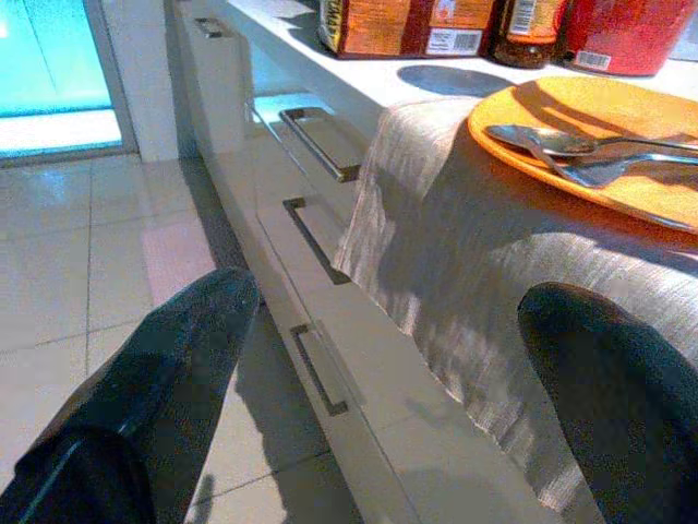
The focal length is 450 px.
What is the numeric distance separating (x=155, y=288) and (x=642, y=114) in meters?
1.11

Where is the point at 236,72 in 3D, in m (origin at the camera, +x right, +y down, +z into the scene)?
(-0.203, -0.329, 0.759)

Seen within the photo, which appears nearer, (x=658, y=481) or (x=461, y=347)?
(x=658, y=481)

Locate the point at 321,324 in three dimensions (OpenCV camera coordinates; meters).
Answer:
(-0.047, 0.087, 0.632)

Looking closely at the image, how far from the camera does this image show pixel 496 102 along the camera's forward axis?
31.5cm

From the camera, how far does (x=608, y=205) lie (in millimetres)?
186

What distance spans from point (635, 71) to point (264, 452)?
2.689 feet

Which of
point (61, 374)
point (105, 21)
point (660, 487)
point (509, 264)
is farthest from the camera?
point (105, 21)

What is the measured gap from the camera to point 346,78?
0.40 meters

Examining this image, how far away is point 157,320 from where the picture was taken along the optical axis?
0.242ft

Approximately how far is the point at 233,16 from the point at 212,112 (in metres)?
0.42

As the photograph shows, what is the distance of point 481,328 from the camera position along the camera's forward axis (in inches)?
9.78

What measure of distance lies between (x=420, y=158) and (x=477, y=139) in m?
0.05

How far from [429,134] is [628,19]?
0.29 metres

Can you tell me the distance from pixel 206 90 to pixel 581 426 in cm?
116.9

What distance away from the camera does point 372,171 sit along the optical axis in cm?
33.9

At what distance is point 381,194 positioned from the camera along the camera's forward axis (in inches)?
13.14

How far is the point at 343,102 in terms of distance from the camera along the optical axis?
0.40 m

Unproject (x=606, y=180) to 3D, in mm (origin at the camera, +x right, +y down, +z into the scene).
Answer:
(125, -41, 218)

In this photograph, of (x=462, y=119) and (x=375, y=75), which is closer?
(x=462, y=119)

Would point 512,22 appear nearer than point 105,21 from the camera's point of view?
Yes

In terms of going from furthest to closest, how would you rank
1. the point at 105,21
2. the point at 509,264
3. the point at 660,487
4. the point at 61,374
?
the point at 105,21
the point at 61,374
the point at 509,264
the point at 660,487

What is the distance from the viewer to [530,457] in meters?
0.23
